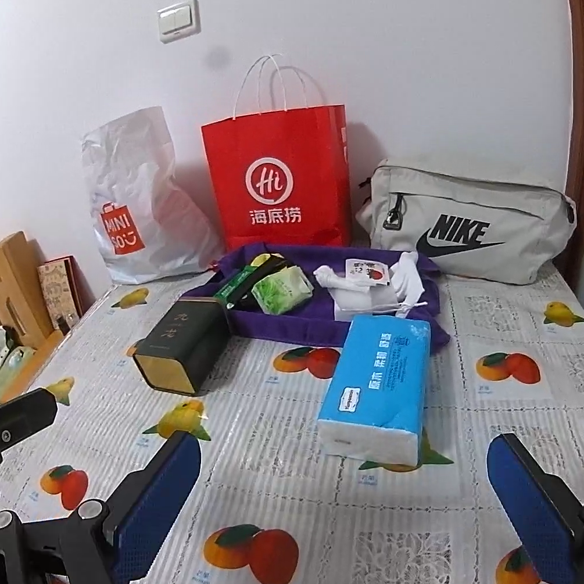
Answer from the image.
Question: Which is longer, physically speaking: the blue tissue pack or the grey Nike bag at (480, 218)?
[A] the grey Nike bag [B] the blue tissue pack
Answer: A

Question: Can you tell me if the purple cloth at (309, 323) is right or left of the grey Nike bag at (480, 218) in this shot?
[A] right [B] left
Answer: B

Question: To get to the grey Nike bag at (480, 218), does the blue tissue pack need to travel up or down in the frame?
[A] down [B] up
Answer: B

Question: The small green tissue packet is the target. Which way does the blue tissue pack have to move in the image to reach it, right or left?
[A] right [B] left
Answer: B

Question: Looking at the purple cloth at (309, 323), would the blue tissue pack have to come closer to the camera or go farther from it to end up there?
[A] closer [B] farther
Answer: B

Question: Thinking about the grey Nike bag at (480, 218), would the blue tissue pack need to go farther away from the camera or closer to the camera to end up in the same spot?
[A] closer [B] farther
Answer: B

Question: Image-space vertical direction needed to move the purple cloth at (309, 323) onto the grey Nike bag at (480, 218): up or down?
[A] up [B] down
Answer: A

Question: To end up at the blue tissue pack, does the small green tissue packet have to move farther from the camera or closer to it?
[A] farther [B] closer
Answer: B

